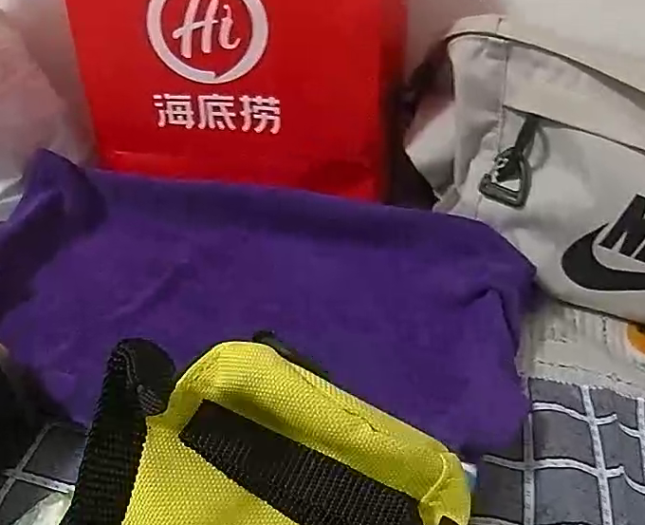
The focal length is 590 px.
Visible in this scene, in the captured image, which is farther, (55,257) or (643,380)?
(55,257)

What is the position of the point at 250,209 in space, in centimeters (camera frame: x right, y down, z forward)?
(-5.0, -3.9, 42.0)

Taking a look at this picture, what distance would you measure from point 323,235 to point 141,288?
0.130 metres

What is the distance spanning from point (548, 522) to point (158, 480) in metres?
0.212

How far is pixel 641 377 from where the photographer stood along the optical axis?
0.337 metres

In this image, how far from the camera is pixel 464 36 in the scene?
36.1 centimetres

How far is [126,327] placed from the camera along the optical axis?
1.112 feet

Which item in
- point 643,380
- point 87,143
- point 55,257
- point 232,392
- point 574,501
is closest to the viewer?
point 232,392

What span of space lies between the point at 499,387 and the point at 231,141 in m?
0.252

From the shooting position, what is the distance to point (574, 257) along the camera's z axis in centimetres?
36.5

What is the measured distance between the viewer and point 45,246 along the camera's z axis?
398mm

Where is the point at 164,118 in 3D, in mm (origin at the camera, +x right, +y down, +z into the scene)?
(-112, -111, 417)

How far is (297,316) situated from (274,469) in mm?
245

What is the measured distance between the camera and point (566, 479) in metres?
0.261

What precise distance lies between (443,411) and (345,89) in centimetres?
21.3

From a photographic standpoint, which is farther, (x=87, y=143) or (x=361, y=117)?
(x=87, y=143)

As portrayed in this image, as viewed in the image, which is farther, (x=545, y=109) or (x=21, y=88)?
(x=21, y=88)

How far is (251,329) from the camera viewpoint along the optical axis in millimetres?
342

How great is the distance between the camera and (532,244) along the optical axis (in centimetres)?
37.4

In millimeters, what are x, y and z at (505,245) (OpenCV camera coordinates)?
(118, -15, 368)

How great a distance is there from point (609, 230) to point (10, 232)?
40.3 cm

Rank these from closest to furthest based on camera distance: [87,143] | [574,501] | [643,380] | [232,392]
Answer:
[232,392] → [574,501] → [643,380] → [87,143]

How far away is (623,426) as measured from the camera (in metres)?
0.298
